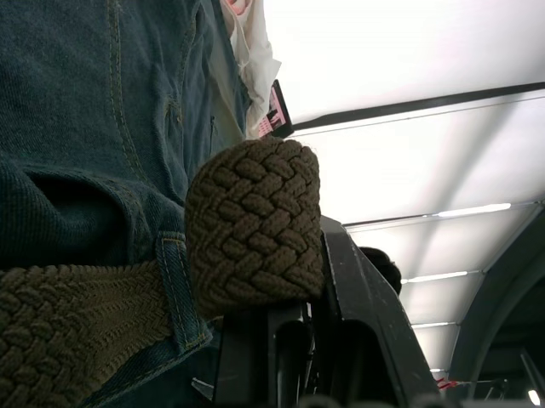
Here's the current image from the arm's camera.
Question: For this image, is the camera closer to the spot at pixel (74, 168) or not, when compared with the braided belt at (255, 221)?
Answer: No.

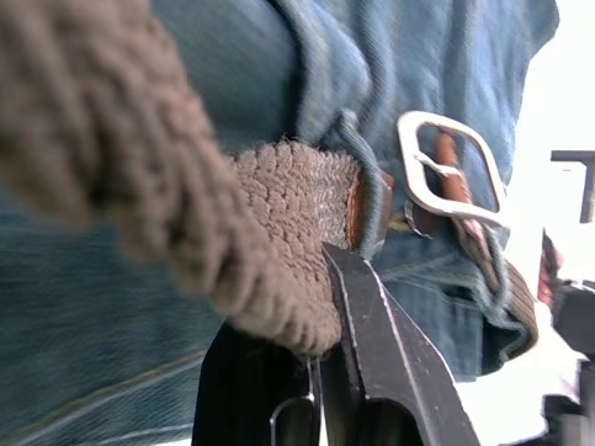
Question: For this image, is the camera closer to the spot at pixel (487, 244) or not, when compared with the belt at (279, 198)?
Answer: No.

